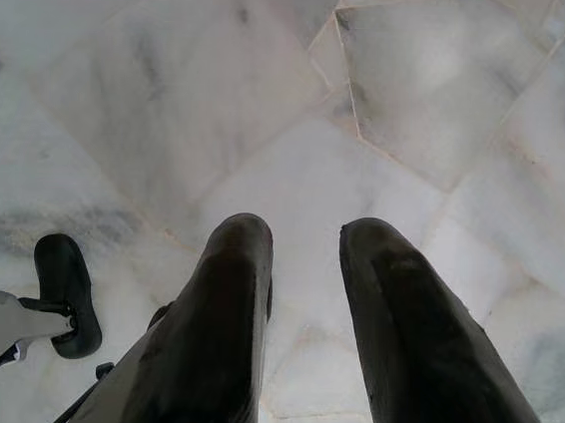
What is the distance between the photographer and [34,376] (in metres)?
0.656

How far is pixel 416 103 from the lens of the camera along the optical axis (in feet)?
2.103

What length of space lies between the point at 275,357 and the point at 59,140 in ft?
1.594

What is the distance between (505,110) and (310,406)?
0.572m

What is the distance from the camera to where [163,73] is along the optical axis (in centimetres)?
64.2

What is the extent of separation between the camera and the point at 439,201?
644 millimetres

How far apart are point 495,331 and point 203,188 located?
0.529m

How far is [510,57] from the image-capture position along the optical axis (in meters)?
0.641

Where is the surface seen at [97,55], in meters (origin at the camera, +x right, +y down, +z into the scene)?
(-0.293, -0.248, 0.643)

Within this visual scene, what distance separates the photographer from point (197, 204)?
0.643 m

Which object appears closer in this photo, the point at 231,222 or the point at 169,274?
the point at 231,222

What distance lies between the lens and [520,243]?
2.126 ft

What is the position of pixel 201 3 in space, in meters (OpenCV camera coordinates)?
(-0.129, -0.330, 0.638)

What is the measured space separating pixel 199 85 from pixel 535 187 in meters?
0.567

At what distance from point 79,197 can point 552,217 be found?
763 mm

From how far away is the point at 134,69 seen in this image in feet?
2.108

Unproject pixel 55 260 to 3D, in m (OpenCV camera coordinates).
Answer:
(-0.342, 0.074, 0.616)

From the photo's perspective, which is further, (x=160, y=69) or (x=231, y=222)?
(x=160, y=69)

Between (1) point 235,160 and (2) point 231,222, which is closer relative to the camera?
(2) point 231,222

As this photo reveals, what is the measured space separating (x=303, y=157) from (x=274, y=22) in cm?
21.9

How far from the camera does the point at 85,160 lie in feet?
2.116
